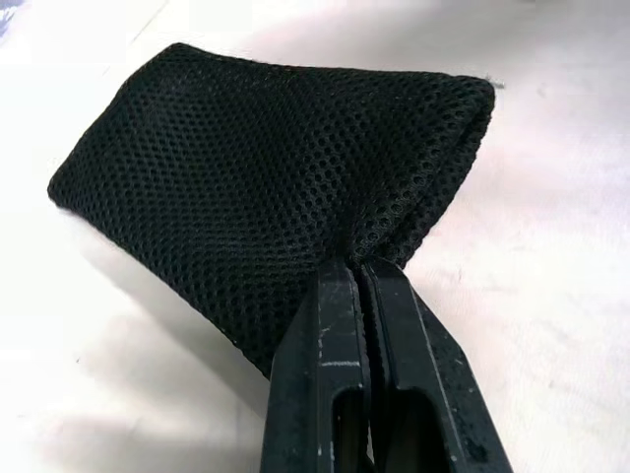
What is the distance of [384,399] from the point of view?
60 millimetres

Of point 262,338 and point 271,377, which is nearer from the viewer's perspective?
point 271,377

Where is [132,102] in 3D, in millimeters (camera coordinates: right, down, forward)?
(-77, -58, 163)

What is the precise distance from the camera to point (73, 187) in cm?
15.7

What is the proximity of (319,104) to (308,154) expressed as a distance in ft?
0.063

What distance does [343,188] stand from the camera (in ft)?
0.365

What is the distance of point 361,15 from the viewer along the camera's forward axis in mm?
186

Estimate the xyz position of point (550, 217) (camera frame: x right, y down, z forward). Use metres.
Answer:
(0.068, -0.006, 0.111)

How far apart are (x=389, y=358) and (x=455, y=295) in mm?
53

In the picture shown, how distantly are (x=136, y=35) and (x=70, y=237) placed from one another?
156 millimetres

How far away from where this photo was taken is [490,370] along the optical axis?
96 millimetres

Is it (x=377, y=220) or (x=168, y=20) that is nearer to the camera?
(x=377, y=220)

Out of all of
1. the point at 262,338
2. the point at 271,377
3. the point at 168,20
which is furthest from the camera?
the point at 168,20

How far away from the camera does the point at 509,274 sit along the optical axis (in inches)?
4.19

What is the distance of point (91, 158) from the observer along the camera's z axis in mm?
158

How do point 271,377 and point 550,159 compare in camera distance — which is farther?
point 550,159

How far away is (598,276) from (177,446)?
119mm

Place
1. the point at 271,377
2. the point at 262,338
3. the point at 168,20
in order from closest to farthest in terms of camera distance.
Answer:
the point at 271,377
the point at 262,338
the point at 168,20

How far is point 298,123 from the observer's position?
5.14 inches

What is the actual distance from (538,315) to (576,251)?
2.2cm

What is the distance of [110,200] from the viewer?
0.146 m

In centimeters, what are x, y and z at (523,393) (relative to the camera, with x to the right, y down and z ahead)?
(4.9, 3.7, 9.2)

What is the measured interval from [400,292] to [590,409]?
5.6 centimetres
